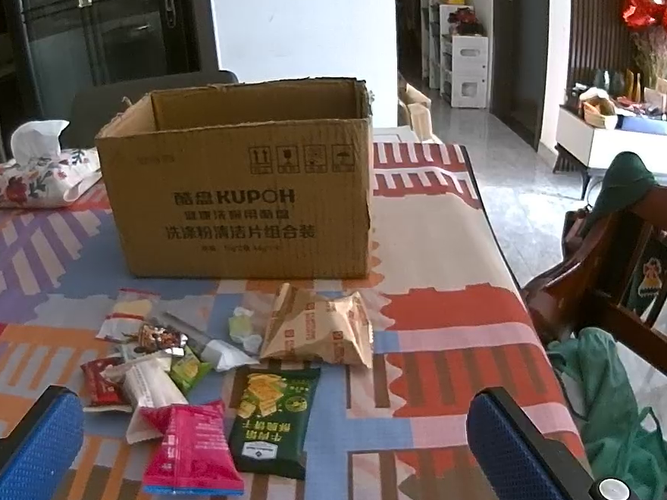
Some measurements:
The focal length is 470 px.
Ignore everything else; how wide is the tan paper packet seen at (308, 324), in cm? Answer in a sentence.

To fit around the tan paper packet seen at (308, 324), the fingers should spread 4.4 cm.

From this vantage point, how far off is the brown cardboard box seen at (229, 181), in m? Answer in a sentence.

The brown cardboard box seen at (229, 181) sits 0.372 m from the camera.

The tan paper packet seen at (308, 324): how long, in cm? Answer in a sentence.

Tip to tip, the tan paper packet seen at (308, 324) measures about 7.6 cm.

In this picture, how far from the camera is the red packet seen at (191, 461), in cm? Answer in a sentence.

The red packet seen at (191, 461) is at a depth of 24.3 cm.

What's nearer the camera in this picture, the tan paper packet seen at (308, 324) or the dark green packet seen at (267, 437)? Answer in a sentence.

Measured from the camera, the closer of the tan paper packet seen at (308, 324) and the dark green packet seen at (267, 437) is the dark green packet.

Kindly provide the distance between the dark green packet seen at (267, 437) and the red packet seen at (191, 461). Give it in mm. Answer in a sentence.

The segment joining the dark green packet seen at (267, 437) and the red packet seen at (191, 461) has a length of 50 mm.

